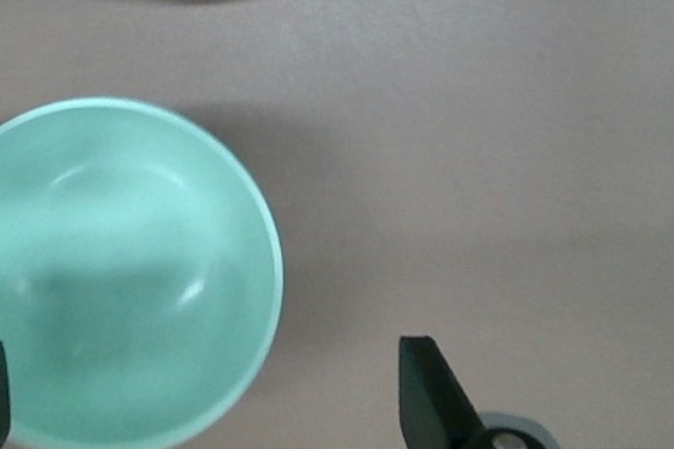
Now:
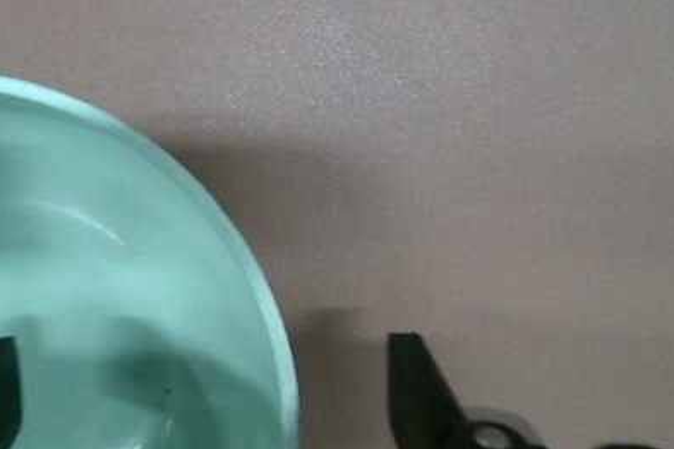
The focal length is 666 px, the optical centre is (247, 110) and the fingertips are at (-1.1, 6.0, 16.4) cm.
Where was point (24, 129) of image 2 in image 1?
[130, 125]
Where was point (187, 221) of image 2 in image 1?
[218, 168]
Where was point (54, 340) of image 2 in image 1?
[143, 243]
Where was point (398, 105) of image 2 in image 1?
[339, 91]
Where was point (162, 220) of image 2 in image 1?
[205, 172]
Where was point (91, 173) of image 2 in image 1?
[165, 147]
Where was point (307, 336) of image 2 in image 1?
[294, 236]
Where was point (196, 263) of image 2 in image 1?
[224, 192]
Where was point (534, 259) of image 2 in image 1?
[431, 184]
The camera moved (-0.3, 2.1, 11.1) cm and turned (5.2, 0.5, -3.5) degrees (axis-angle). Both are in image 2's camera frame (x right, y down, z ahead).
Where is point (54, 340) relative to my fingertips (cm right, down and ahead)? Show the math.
Match in image 1: (143, 243)
Lens distortion: small
With the camera's turn undone = (143, 243) rotated by (-5.2, -0.5, 3.5) degrees = (125, 300)
Shift in x = 125 - 54 = 71 px
Pixels from centre = 125 - 247 = -122 px
Depth = (focal length * move right - pixels from centre * move ahead) / shift = (666 * (-0.3) - (-122) * 11.1) / 71 = (-199.8 - (-1354.2)) / 71 = 1154.4 / 71 = 16.3 cm
Right of the camera = (x - centre x) * depth / focal length = (54 - 247) * 16.3 / 666 = -4.7 cm
Down from the camera = (y - centre y) * depth / focal length = (340 - 110) * 16.3 / 666 = 5.6 cm
From the fingertips = (right, down, depth) - fingertips = (-4.7, 5.6, 16.3) - (-1.1, 6.0, 16.4) = (-3.6, -0.4, -0.1) cm
Between the fingers? maybe
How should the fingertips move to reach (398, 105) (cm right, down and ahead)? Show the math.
Match in image 1: (339, 91)
Lens distortion: small
With the camera's turn undone = (339, 91) rotated by (-5.2, -0.5, 3.5) degrees = (332, 157)
Shift in x = 332 - 398 = -66 px
Pixels from centre = 332 - 247 = 85 px
Depth = (focal length * move right - pixels from centre * move ahead) / shift = (666 * (-0.3) - 85 * 11.1) / (-66) = (-199.8 - 943.5) / (-66) = -1143.3 / (-66) = 17.3 cm
Right of the camera = (x - centre x) * depth / focal length = (398 - 247) * 17.3 / 666 = 3.9 cm
Down from the camera = (y - centre y) * depth / focal length = (105 - 110) * 17.3 / 666 = -0.1 cm
From the fingertips = (right, down, depth) - fingertips = (3.9, -0.1, 17.3) - (-1.1, 6.0, 16.4) = (5.0, -6.1, 0.9) cm
Between the fingers? no
